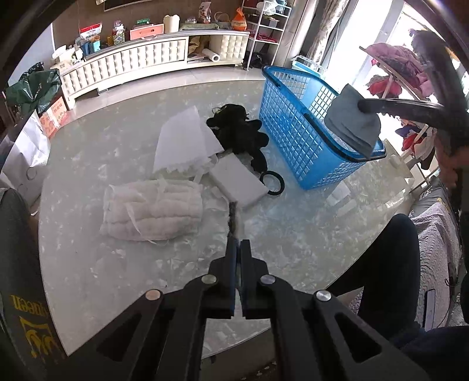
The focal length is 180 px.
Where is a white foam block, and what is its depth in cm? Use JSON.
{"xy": [237, 180], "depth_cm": 29.0}
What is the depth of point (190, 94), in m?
0.42
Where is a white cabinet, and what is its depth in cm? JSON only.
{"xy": [147, 61], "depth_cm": 102.5}
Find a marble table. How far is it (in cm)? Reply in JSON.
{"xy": [293, 229], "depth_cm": 28.1}
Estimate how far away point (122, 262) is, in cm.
20.7
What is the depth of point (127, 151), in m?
0.30
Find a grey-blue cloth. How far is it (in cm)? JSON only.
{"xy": [353, 123], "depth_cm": 16.8}
